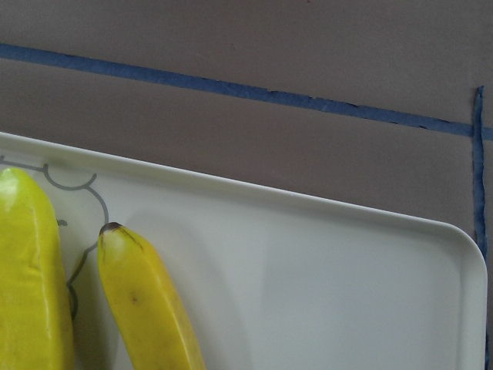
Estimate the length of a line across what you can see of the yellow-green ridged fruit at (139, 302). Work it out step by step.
True span ≈ 3.3 cm
Edge pixels: (112, 314), (174, 289)
Span in pixels = √((174 − 112)² + (314 − 289)²) = 67 px
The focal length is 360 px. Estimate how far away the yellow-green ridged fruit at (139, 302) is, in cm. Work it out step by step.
Distance = focal length × true span / span in pixels = 360 × 3.3 / 67 = 17.7 cm
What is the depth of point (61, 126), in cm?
22.6
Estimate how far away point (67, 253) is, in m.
0.213
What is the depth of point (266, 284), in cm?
22.7
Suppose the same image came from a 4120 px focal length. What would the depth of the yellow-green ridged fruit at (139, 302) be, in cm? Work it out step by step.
Distance = focal length × true span / span in pixels = 4120 × 3.3 / 67 = 202.9 cm
